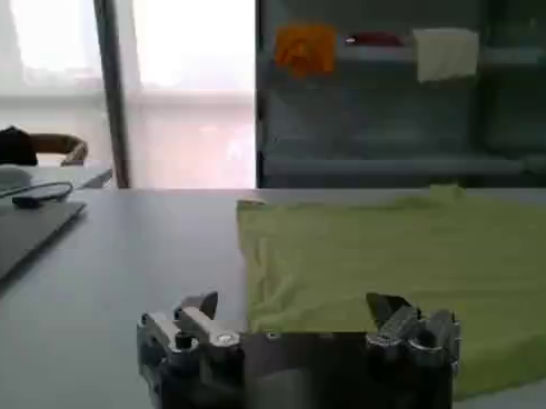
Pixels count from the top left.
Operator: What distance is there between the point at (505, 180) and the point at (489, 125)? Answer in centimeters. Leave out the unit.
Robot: 28.2
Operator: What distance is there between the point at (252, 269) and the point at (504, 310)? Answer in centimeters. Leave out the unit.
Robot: 23.9
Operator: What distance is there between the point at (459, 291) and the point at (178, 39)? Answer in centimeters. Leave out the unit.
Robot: 165.9
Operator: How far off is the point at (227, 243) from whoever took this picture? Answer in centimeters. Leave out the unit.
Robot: 46.3
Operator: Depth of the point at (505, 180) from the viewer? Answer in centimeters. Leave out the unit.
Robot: 141.0
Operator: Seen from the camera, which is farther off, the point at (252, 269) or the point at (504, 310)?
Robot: point at (252, 269)
